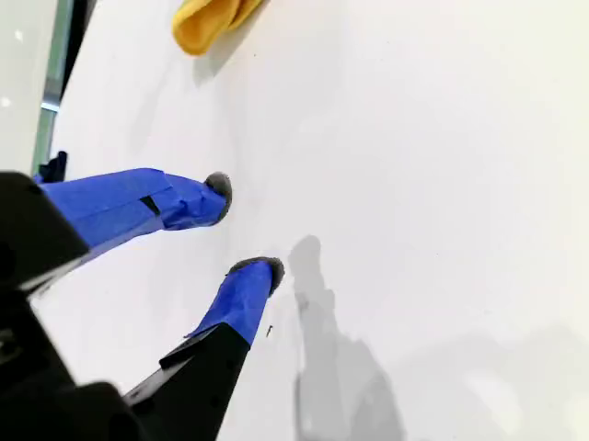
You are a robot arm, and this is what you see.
Which is further off, pixel (439,130) or pixel (525,181)?
a) pixel (525,181)
b) pixel (439,130)
=> b
the depth at pixel (480,250)?
a) 12.8 centimetres
b) 30.1 centimetres
c) 19.6 centimetres
=> a
Compare the depth of pixel (510,106) and pixel (399,183); which is closer to the camera?
a) pixel (510,106)
b) pixel (399,183)
=> a
i need the depth for pixel (474,294)
a) 3.0 centimetres
b) 1.5 centimetres
c) 6.2 centimetres
d) 12.8 centimetres
=> d
Estimate the true distance between pixel (439,130) and pixel (381,253).
a) 4.7 centimetres
b) 8.2 centimetres
=> a
I need the actual distance from pixel (480,250) to pixel (525,181), not the on-screen one.
a) 4.7 centimetres
b) 9.4 centimetres
c) 2.4 centimetres
d) 1.2 centimetres
=> c
How much distance lies between pixel (474,294) and pixel (399,183), point to point?
a) 8.1 centimetres
b) 2.6 centimetres
c) 4.6 centimetres
=> c
i need the depth for pixel (381,253)
a) 121.4 centimetres
b) 60.9 centimetres
c) 30.6 centimetres
d) 15.4 centimetres
=> d
